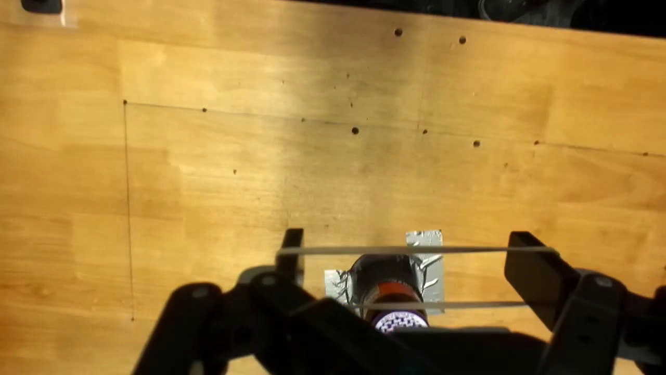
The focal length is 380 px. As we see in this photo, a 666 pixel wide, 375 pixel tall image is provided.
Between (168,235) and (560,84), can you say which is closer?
(560,84)

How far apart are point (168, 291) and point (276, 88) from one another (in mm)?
329

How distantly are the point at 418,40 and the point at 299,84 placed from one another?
15.6cm

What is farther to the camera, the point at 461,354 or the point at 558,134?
the point at 558,134

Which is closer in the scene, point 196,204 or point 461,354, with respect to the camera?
point 461,354

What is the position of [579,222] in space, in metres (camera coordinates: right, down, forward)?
(0.332, 0.045, 0.517)

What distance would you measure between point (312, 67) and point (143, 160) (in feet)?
0.845

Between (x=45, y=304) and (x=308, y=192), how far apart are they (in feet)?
1.405

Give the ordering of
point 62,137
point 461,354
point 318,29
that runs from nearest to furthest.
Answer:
point 461,354
point 318,29
point 62,137

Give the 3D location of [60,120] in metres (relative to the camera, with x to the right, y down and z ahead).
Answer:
(-0.363, -0.092, 0.508)

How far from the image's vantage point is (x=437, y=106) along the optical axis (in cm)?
48.9

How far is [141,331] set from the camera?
0.570 m

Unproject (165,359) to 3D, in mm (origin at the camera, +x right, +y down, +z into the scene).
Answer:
(-36, 36, 81)

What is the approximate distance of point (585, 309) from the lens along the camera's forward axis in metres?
0.093

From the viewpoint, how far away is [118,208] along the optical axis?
0.528m

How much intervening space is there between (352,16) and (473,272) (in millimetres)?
377

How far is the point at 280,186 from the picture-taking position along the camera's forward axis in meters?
0.513

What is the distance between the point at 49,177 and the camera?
0.521 m

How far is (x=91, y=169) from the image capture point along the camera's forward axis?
0.517 metres

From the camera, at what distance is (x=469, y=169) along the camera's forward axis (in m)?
0.503

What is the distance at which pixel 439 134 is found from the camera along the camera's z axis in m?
0.496

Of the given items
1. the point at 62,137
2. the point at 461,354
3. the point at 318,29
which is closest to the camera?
the point at 461,354

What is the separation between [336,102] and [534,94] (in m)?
0.251
